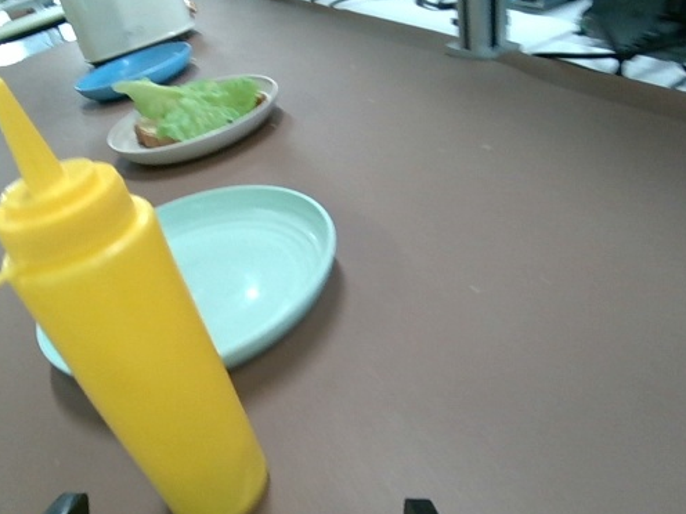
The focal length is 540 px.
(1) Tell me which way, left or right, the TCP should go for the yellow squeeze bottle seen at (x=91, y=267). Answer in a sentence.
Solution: To grasp the yellow squeeze bottle seen at (x=91, y=267), the jaws have to slide left.
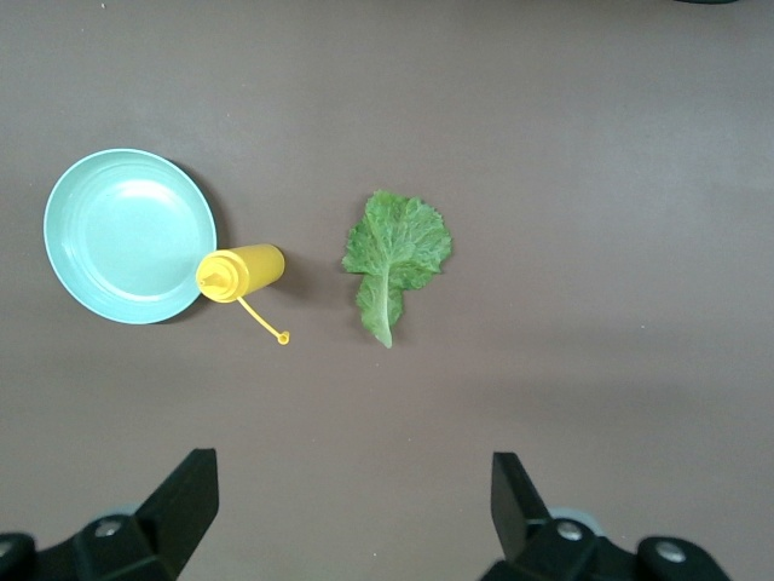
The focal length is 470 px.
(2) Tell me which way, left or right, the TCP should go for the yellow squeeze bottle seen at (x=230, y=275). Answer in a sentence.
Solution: To grasp the yellow squeeze bottle seen at (x=230, y=275), the jaws have to slide left.
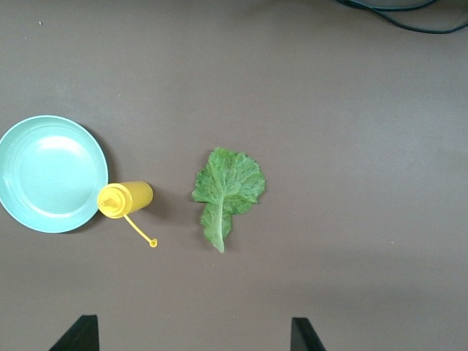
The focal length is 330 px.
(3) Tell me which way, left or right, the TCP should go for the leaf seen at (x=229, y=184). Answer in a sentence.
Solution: To grasp the leaf seen at (x=229, y=184), the jaws have to slide right.
